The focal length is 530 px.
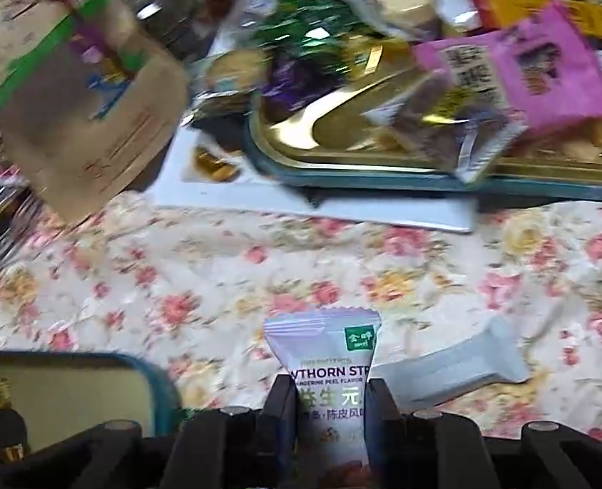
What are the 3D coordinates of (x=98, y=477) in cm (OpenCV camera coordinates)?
(-3.0, 3.4, 6.9)

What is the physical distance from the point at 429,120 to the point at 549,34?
0.304ft

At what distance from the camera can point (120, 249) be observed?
35.7 centimetres

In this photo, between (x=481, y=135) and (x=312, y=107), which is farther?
(x=312, y=107)

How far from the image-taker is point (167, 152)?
0.41m

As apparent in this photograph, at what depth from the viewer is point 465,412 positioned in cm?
27.2

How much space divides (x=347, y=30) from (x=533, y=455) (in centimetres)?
28.9

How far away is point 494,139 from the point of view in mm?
262

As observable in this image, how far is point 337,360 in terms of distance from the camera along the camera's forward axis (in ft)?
0.41

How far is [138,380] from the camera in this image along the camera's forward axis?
0.34 metres

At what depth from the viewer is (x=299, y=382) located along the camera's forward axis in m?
0.12

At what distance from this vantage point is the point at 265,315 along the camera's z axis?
1.089 ft

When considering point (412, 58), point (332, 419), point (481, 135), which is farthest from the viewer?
point (412, 58)

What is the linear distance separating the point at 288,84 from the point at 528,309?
19.1 centimetres

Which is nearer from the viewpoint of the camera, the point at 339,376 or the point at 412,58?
the point at 339,376

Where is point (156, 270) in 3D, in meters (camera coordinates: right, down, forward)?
(-0.101, 0.018, 0.363)

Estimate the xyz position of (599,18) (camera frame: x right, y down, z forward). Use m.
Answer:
(0.199, -0.156, 0.295)

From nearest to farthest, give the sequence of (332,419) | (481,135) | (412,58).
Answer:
(332,419) → (481,135) → (412,58)

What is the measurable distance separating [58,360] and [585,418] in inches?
13.77

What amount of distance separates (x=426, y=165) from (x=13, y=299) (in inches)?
13.24

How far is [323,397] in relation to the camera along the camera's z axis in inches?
4.86

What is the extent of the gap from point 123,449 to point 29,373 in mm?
345

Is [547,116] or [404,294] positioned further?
[404,294]
